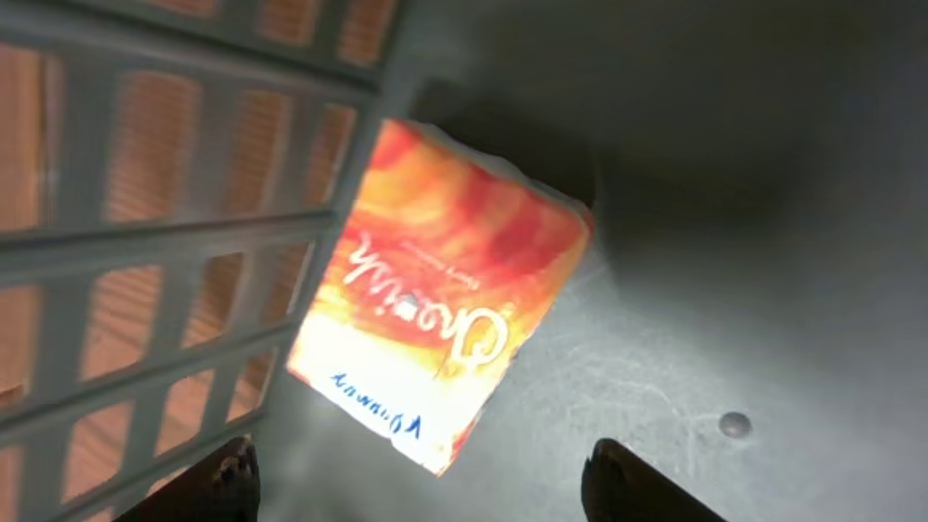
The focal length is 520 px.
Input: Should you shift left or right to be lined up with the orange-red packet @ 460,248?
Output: Right
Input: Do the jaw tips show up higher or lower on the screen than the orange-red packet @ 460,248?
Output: Lower
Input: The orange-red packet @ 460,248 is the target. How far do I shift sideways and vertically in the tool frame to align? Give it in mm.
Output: Right by 10 mm / up by 26 mm
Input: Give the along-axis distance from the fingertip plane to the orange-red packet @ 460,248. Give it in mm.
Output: Approximately 42 mm
